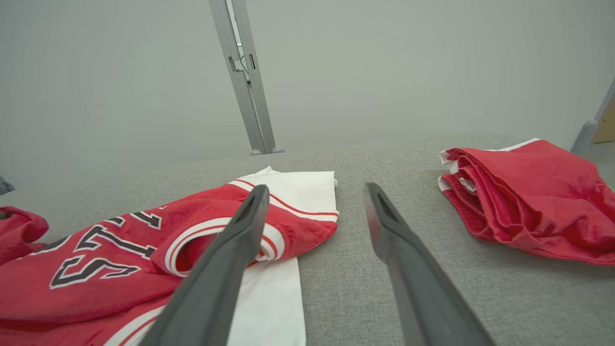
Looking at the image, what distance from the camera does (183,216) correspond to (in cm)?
20.7

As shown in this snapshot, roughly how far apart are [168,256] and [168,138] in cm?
66.1

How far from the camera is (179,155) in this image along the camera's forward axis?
75.0cm

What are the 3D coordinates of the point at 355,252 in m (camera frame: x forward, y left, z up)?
(0.216, -0.044, -0.073)

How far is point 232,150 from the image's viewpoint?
0.739 m

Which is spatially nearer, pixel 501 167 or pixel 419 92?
pixel 501 167

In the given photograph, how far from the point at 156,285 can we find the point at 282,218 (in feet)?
0.366

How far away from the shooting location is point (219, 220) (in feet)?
0.583

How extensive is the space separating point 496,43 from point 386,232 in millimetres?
729

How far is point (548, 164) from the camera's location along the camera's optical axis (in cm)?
22.6

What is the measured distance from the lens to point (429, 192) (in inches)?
10.79

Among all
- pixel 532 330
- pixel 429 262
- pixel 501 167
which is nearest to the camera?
pixel 429 262

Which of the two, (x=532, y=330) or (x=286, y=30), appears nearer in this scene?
(x=532, y=330)

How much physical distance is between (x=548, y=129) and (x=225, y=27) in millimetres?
945

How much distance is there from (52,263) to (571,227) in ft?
1.377

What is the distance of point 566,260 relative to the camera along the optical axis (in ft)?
0.606

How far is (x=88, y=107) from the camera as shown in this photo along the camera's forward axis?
671 millimetres

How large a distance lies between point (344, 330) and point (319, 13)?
606 millimetres

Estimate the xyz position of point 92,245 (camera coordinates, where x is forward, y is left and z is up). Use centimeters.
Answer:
(19.0, 17.8, -6.1)

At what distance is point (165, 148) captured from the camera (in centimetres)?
73.7

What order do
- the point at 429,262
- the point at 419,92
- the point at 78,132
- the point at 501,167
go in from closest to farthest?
1. the point at 429,262
2. the point at 501,167
3. the point at 419,92
4. the point at 78,132

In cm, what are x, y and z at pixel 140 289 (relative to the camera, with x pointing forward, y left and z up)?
(17.9, 12.9, -9.1)

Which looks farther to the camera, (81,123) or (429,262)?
(81,123)
